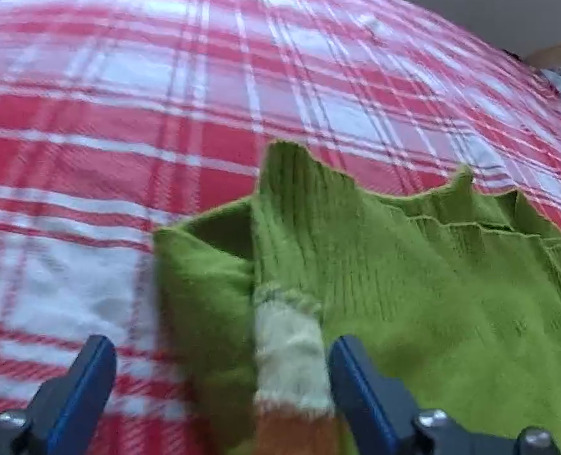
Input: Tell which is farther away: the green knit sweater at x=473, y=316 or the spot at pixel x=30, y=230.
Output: green knit sweater at x=473, y=316
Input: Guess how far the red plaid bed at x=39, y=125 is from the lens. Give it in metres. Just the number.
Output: 0.169
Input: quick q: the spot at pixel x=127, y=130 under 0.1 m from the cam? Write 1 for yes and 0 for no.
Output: 0
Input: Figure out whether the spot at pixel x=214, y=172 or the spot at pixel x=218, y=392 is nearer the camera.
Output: spot at pixel x=218, y=392
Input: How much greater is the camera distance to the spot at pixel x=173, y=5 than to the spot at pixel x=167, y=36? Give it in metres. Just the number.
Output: 0.065
